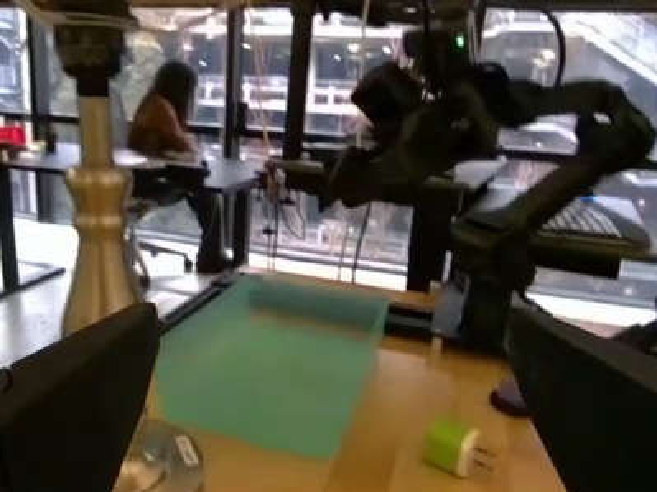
Of the small green plug near x=456, y=448 and point x=455, y=63, the one sitting further away is point x=455, y=63.
The extra depth of the table near x=409, y=446 over point x=109, y=35 is 203 millimetres.
Of point x=178, y=51 and point x=292, y=303, nearest the camera position is point x=292, y=303.
The picture puts point x=628, y=64 at a depth of 3010 millimetres.
